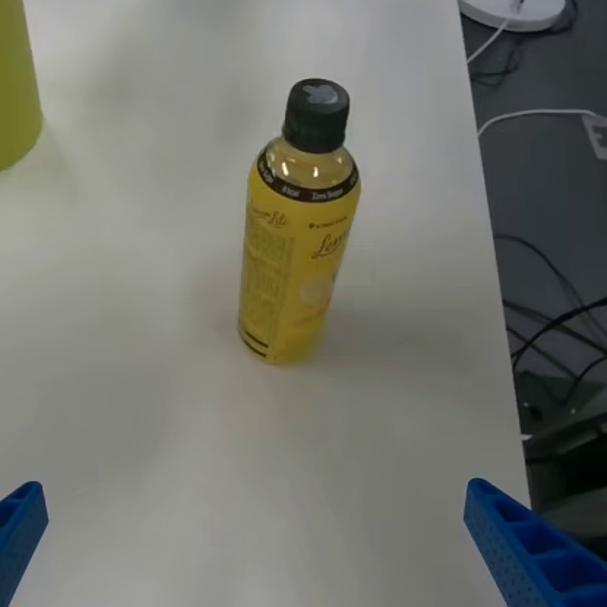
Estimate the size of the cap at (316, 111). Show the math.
Actual size ~ 3.4 cm
Endpoints: (310, 151), (322, 80)
Size in the image = sqrt((322 - 310)**2 + (151 - 80)**2) = 72 px
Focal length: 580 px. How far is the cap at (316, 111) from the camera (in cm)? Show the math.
Distance from the camera = focal length * actual size / size in the image = 580 * 3.4 / 72 = 27.4 cm
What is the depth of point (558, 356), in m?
1.361
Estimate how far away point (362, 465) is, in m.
0.386
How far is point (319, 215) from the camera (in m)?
0.300
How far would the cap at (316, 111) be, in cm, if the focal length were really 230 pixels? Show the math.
Distance from the camera = focal length * actual size / size in the image = 230 * 3.4 / 72 = 10.9 cm
